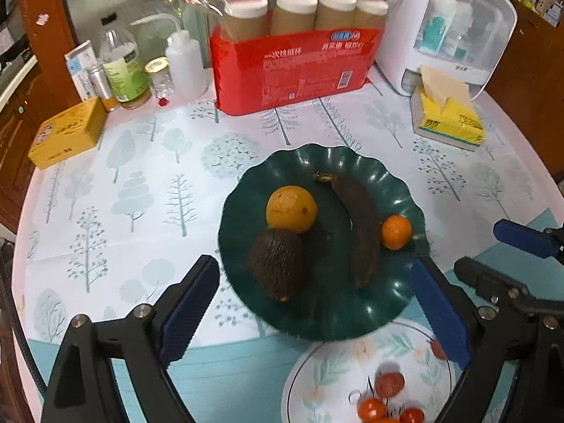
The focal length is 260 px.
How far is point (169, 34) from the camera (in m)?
0.33
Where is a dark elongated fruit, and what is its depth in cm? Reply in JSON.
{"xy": [365, 220], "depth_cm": 27.7}
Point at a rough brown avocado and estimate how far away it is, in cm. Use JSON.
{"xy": [275, 261], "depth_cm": 21.9}
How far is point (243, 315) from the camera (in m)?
0.24
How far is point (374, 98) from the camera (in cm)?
46.0
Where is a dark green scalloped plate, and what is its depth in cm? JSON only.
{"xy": [330, 309], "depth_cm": 24.7}
